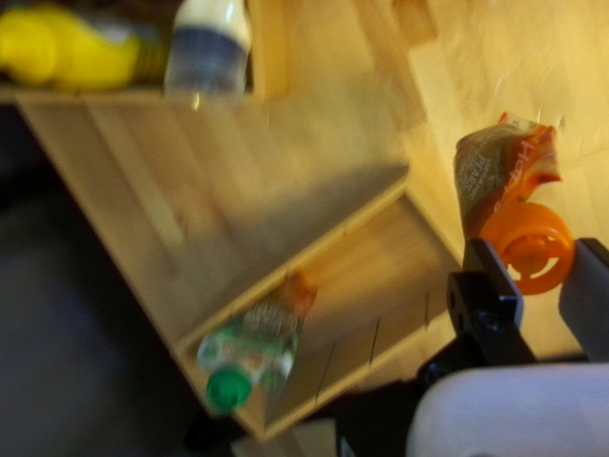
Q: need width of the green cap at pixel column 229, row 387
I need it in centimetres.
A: Approximately 3.2 cm.
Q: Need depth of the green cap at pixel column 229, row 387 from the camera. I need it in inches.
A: Approximately 13.0 in.
